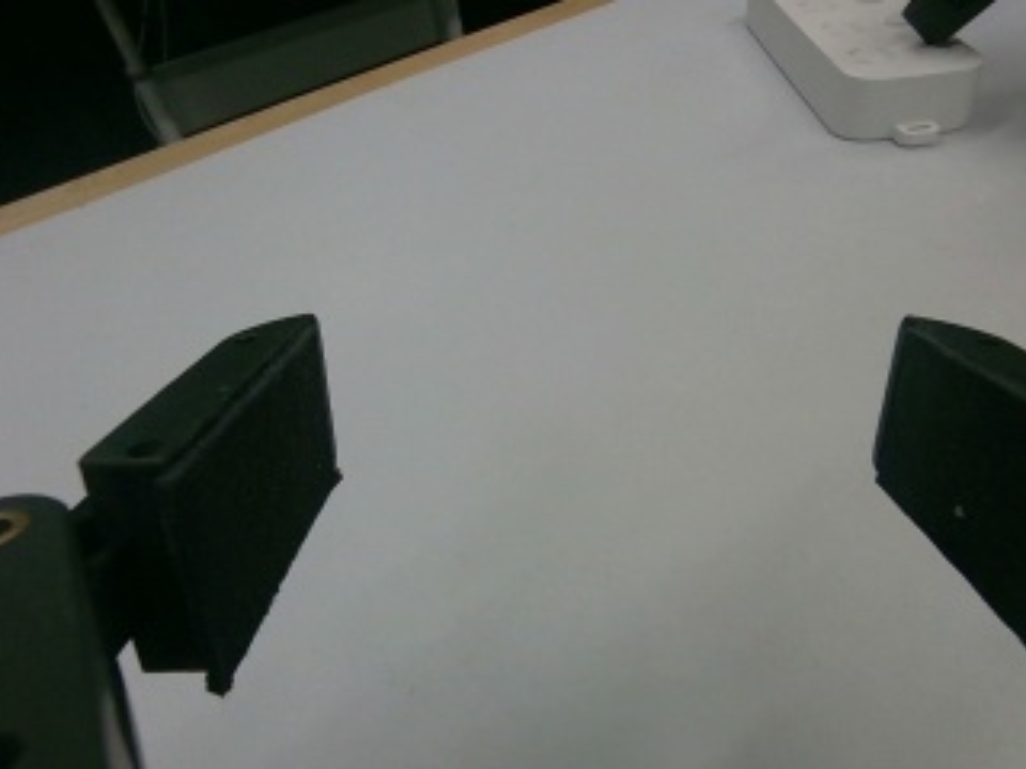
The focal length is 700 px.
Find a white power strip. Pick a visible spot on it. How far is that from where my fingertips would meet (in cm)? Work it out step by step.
Where the fingertips would meet: at (617, 397), depth: about 11.2 cm
White power strip: at (883, 84), depth: about 32.6 cm
Forward = object depth - fingertip depth = 32.6 - 11.2 = 21.4 cm
Right of the fingertips: about 14.5 cm
Down from the fingertips: about -14.4 cm
Straight-line distance = sqrt(forward^2 + right^2 + down^2) = sqrt(21.4^2 + 14.5^2 + (-14.4)^2) = 29.6 cm
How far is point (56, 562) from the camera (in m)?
0.062
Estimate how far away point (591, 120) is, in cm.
40.3
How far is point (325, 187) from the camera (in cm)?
38.1
